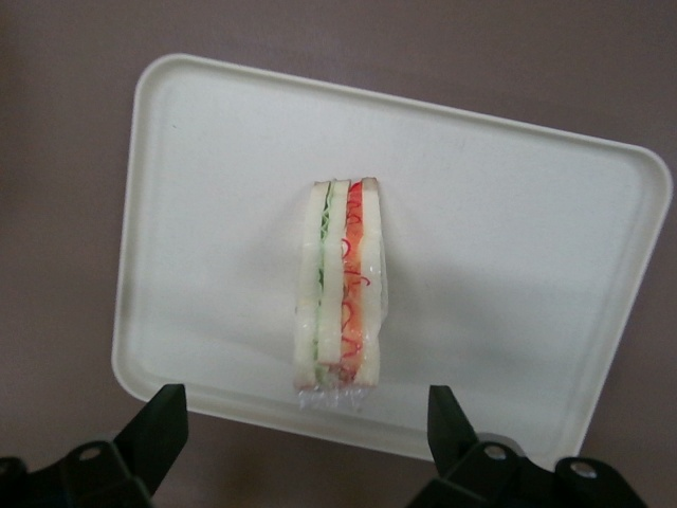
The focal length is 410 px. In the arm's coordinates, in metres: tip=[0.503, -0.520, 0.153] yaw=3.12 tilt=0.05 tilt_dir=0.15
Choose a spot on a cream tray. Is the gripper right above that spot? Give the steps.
Cream tray: at (496, 222)
Going straight down, the gripper lands at: (325, 330)
Gap right in the image ~ 0.117 m
Gap up in the image ~ 0.054 m
Image right, in the arm's axes = (cos(yaw), sin(yaw)) = (cos(3.12), sin(3.12)) = (-1.000, 0.022)
Image up, in the arm's axes = (-sin(yaw), cos(yaw)) = (-0.022, -1.000)
Move = gap right * image right + gap up * image up = 0.117 * (-1.000, 0.022) + 0.054 * (-0.022, -1.000) = (-0.118, -0.051) m
Goal = tip + move = (0.503, -0.520) + (-0.118, -0.051) = (0.385, -0.571) m
Length of the move = sqrt((-0.118)**2 + (-0.051)**2) = 0.129 m
Lined up (within 0.02 m)? 0.129 >= 0.02, so no
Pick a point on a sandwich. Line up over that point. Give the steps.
Sandwich: at (341, 288)
Going straight down, the gripper lands at: (325, 330)
Gap right in the image ~ 0.009 m
Gap up in the image ~ 0.022 m
Image right, in the arm's axes = (cos(yaw), sin(yaw)) = (cos(3.12), sin(3.12)) = (-1.000, 0.022)
Image up, in the arm's axes = (-sin(yaw), cos(yaw)) = (-0.022, -1.000)
Move = gap right * image right + gap up * image up = 0.009 * (-1.000, 0.022) + 0.022 * (-0.022, -1.000) = (-0.009, -0.022) m
Goal = tip + move = (0.503, -0.520) + (-0.009, -0.022) = (0.494, -0.542) m
Length of the move = sqrt((-0.009)**2 + (-0.022)**2) = 0.024 m
Already lined up (within 0.02 m)? 0.024 >= 0.02, so no
